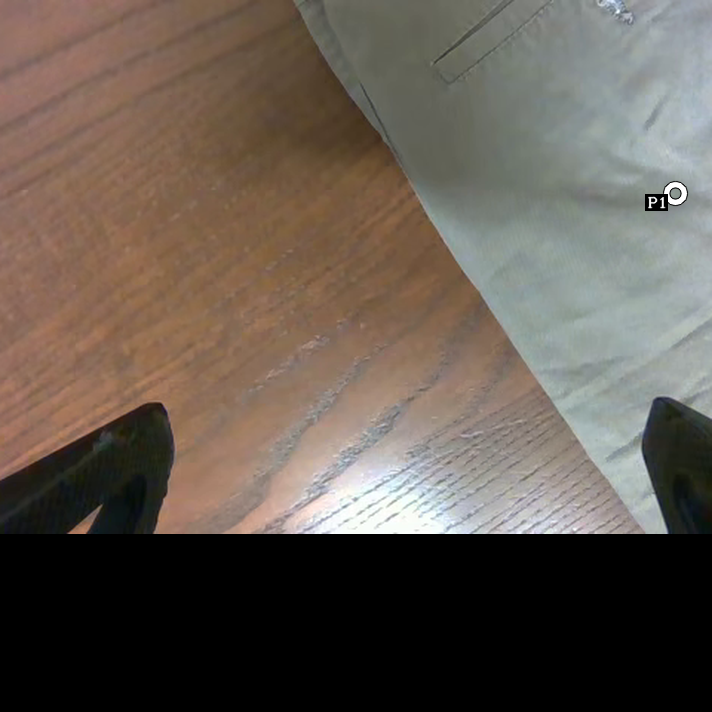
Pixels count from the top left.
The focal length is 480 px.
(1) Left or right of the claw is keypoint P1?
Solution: right
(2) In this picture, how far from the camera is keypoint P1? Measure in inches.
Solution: 7.3
